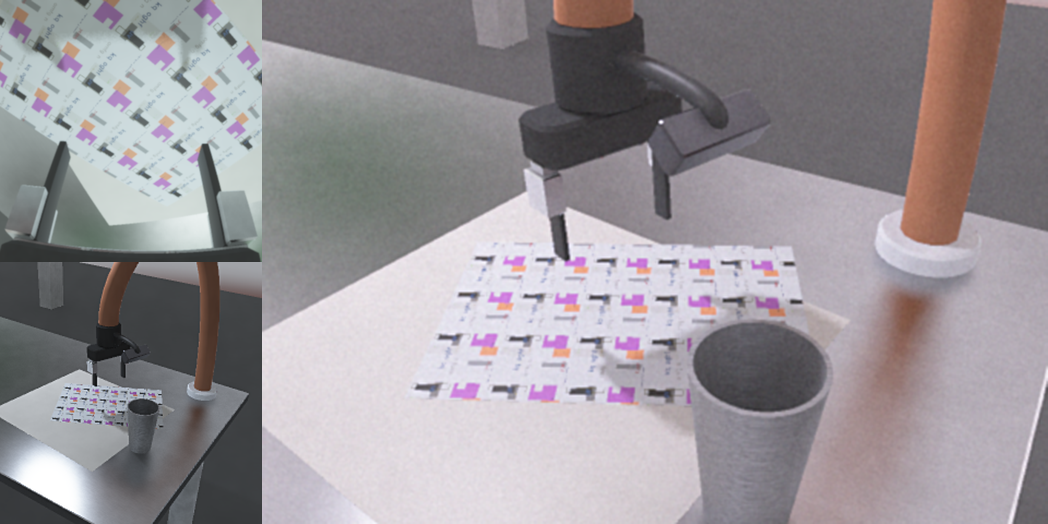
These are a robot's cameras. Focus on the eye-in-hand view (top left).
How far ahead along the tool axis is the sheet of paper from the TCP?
7.1 cm.
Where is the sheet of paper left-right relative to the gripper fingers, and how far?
0.2 cm to the left.
